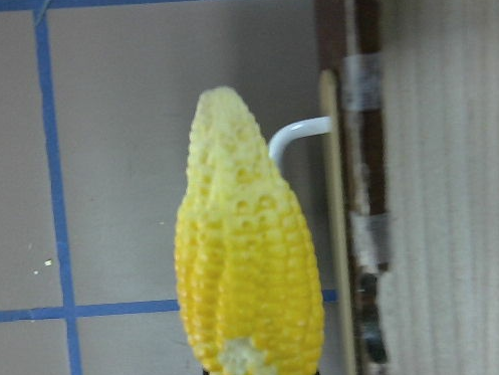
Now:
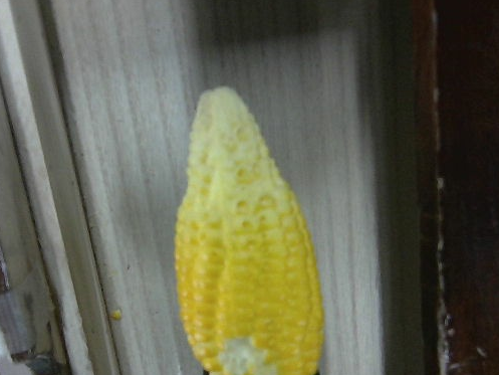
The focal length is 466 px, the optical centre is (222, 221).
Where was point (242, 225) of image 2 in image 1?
moved
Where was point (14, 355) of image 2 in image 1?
[381, 265]
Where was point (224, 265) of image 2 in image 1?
moved
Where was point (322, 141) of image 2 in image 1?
out of view
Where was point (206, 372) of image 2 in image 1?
on the gripper
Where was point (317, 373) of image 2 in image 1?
on the gripper
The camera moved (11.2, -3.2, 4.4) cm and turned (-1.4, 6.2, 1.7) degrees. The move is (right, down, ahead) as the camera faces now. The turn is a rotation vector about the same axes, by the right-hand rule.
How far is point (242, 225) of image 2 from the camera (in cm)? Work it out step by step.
Match in image 1: it moved, so can't triangulate
Depth ≈ 12.5 cm
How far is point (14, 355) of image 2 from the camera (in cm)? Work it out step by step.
Match in image 1: (381, 265)
Lens distortion: small
With the camera's turn undone = (381, 265) rotated by (1.4, -6.2, -1.7) degrees = (327, 249)
Disparity in x = 327 - 14 = 313 px
Pixels from centre = 327 - 222 = 105 px
Depth = (focal length × move right - pixels from centre × move ahead) / disparity = (466 × 11.2 - 105 × 4.4) / 313 = (5219.2 - 462) / 313 = 4757.2 / 313 = 15.2 cm
